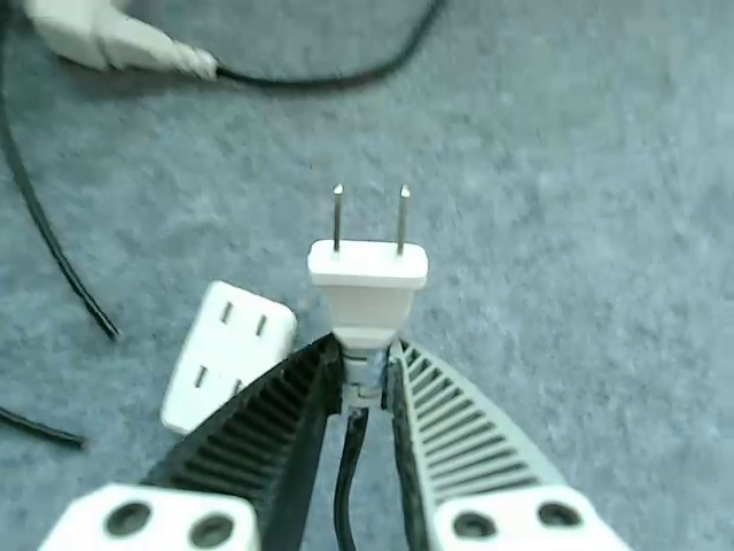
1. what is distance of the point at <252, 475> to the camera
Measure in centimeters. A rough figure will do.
8cm
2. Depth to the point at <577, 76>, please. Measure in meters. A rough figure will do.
0.24m
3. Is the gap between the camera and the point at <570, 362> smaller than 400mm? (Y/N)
Y
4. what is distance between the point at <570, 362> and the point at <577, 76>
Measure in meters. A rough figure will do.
0.13m
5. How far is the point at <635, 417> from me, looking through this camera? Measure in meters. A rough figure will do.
0.21m
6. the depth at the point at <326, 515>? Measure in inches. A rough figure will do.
7in
